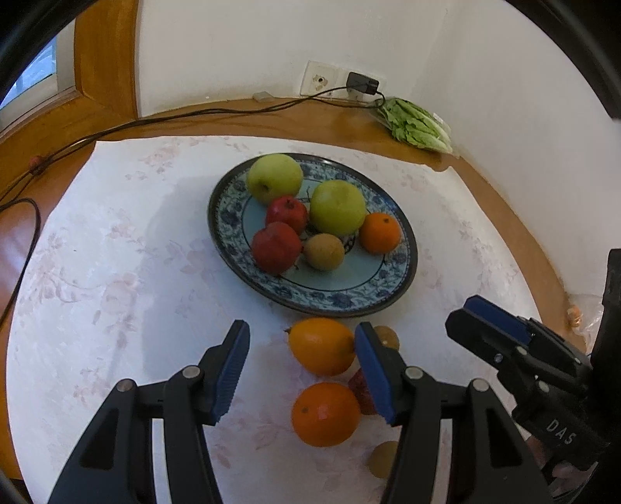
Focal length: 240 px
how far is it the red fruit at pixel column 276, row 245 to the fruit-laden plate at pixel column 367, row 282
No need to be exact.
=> 3 in
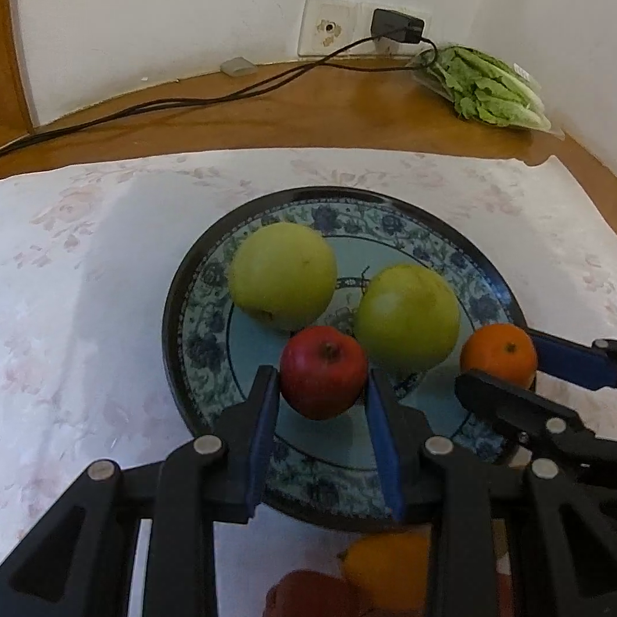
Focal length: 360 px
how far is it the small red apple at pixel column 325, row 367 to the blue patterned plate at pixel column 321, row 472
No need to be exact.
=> 2 in
